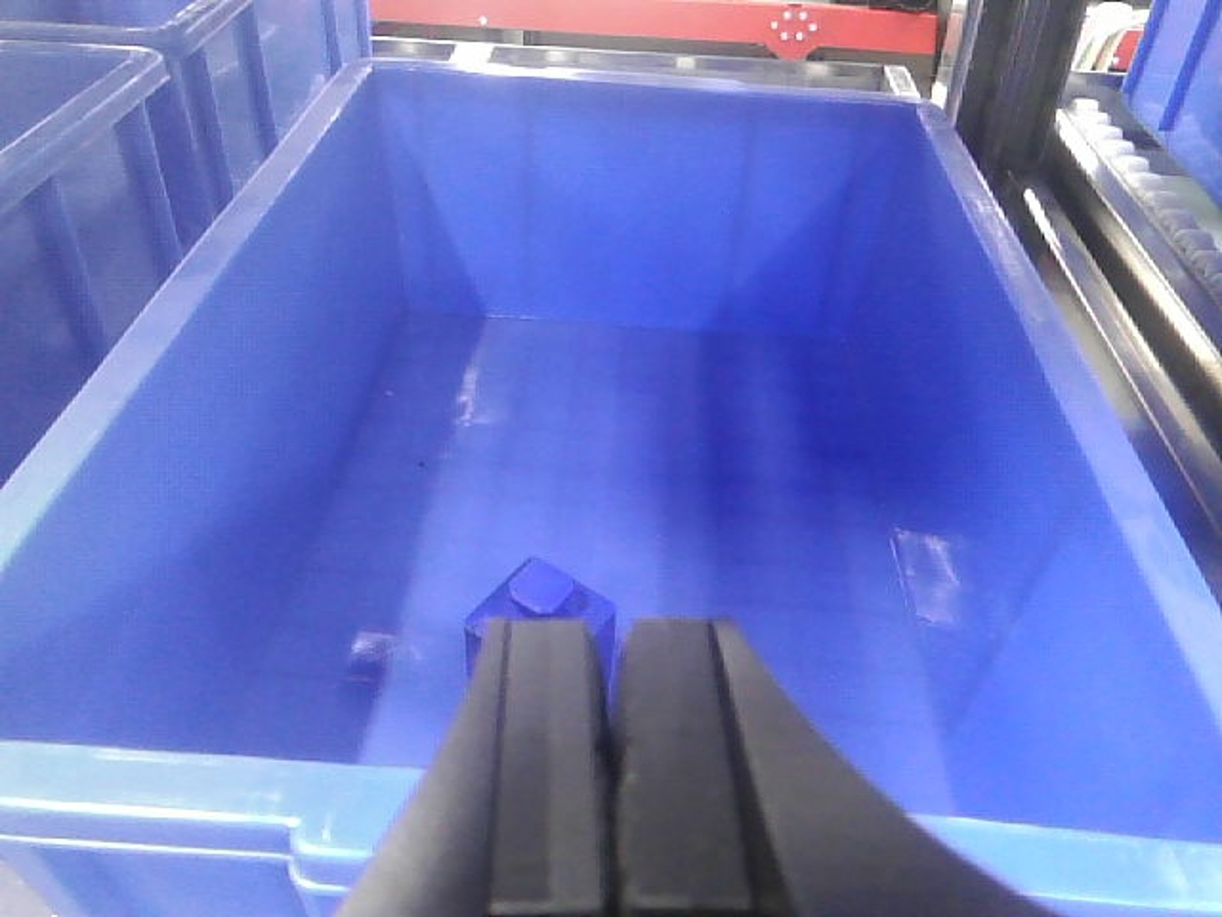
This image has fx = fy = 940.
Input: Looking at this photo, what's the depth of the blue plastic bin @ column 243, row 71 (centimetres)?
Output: 69.4cm or so.
